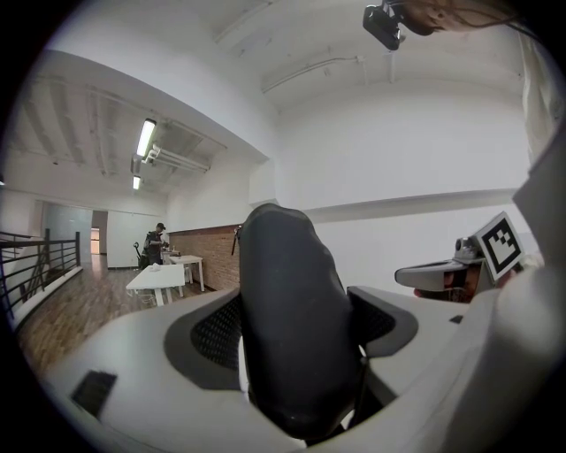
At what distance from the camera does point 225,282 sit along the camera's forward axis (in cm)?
211.5

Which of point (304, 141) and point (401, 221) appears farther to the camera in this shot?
point (304, 141)

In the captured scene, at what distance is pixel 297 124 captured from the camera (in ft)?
4.909

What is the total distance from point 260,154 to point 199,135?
152.9 cm

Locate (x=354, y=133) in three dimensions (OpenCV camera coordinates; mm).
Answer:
(706, -961, 1157)

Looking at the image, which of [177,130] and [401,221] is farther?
[177,130]

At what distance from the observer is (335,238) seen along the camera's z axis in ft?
4.490

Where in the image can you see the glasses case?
(291, 327)

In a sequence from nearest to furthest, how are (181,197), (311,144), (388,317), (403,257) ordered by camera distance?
(388,317) → (403,257) → (311,144) → (181,197)

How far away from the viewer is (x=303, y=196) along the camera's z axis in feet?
4.633

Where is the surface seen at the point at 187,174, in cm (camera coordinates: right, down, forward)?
(-285.3, -141.3, 314.9)

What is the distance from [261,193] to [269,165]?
1.146 ft

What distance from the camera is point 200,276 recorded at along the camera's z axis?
7.564 ft

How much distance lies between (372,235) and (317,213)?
0.625 metres

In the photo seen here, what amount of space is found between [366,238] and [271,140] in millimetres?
1577

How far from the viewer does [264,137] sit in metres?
1.377

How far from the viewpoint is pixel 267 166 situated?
58.18 inches

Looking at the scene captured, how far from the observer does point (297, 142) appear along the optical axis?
1.479 m
